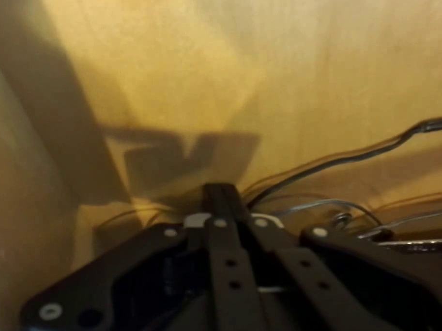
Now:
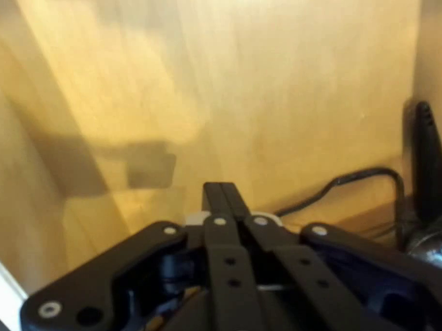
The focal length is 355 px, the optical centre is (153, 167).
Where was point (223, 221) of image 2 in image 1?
on the gripper
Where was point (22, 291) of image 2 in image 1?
out of view
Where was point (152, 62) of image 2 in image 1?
out of view
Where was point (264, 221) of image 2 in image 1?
on the gripper
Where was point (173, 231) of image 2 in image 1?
on the gripper
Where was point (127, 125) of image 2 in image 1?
[129, 45]
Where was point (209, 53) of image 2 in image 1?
out of view
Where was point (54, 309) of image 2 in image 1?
on the gripper
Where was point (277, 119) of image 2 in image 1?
[355, 59]
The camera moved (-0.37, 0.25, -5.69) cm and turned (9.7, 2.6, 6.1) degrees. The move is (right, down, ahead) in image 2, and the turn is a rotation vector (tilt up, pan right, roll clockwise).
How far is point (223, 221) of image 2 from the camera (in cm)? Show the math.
In image 1: it moves with the camera, so can't triangulate
Depth ≈ 12.8 cm
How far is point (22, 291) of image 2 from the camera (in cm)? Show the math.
In image 1: out of view, so can't triangulate
Depth ≈ 11.6 cm
